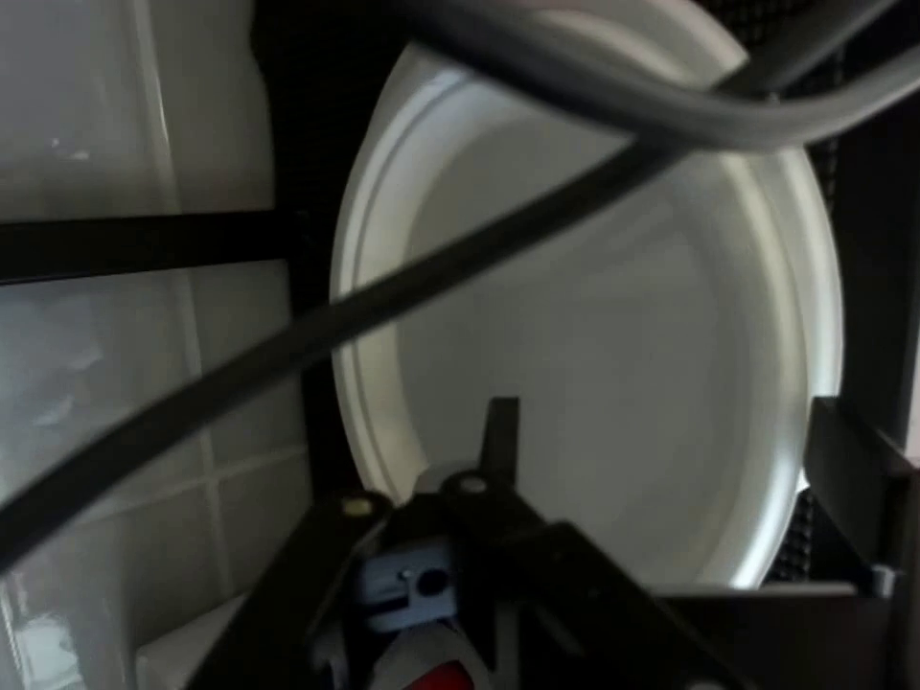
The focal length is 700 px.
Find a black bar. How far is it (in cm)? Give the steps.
Location: (9, 252)
Endpoints: (104, 219), (107, 274)
Size in pixels = √((107 − 104)² + (274 − 219)²) = 55 px
True size ≈ 2.7 cm
Distance = focal length × true size ÷ size in pixels = 700 × 2.7 ÷ 55 = 34.4 cm
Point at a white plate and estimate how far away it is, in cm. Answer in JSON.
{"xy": [655, 327], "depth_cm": 21.3}
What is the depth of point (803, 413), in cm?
17.1
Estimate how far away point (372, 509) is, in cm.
11.3
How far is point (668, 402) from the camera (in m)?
0.214
